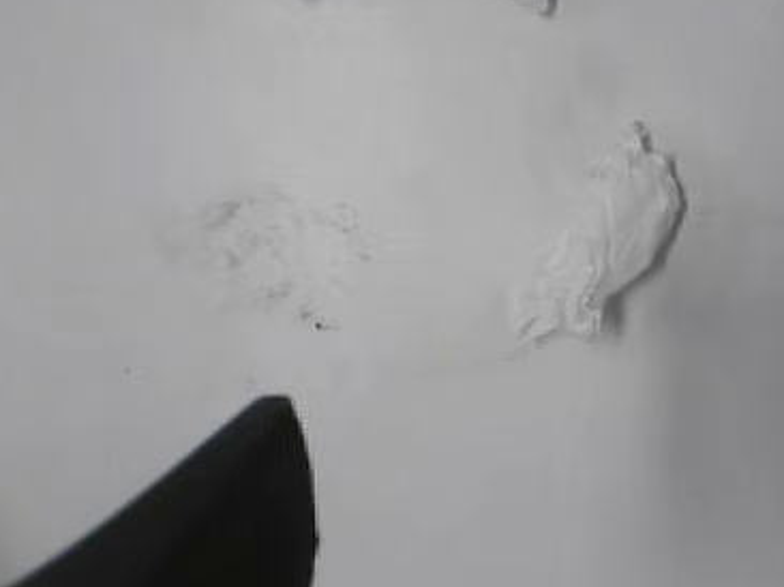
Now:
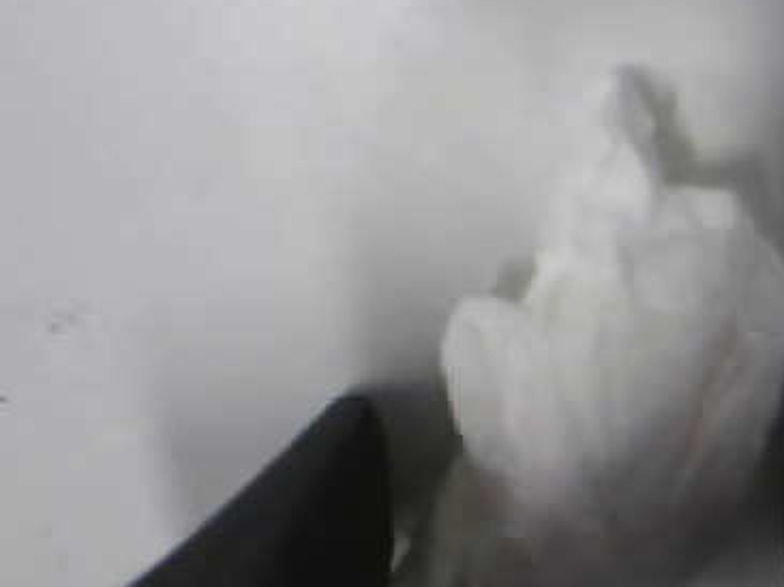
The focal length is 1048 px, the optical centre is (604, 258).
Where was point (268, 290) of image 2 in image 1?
[507, 144]
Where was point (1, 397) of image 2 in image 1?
[389, 181]
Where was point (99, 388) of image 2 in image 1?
[430, 180]
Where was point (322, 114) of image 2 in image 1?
[541, 77]
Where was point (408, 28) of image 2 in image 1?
[577, 49]
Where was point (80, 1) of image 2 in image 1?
[465, 28]
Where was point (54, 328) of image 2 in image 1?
[420, 152]
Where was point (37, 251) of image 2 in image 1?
[422, 120]
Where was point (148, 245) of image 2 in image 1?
[465, 121]
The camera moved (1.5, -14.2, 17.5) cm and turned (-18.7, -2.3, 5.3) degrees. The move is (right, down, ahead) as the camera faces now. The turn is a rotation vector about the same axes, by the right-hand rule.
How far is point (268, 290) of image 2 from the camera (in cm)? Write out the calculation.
In image 1: (507, 144)
Lens distortion: small
Without the rotation = (507, 144) rotated by (18.7, 2.3, -5.3) degrees = (515, -218)
Shift in y = -218 − 290 = -508 px
Pixels from centre = -218 − 258 = -476 px
Depth = (focal length × move down − pixels from centre × move ahead) / shift = (1048 × (-14.2) − (-476) × 17.5) / (-508) = (-14881.6 − (-8330)) / (-508) = -6551.6 / (-508) = 12.9 cm
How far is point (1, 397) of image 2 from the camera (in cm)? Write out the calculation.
In image 1: (389, 181)
Lens distortion: small
Without the rotation = (389, 181) rotated by (18.7, 2.3, -5.3) degrees = (394, -161)
Shift in y = -161 − 397 = -558 px
Pixels from centre = -161 − 258 = -419 px
Depth = (focal length × move down − pixels from centre × move ahead) / shift = (1048 × (-14.2) − (-419) × 17.5) / (-558) = (-14881.6 − (-7332.5)) / (-558) = -7549.1 / (-558) = 13.5 cm
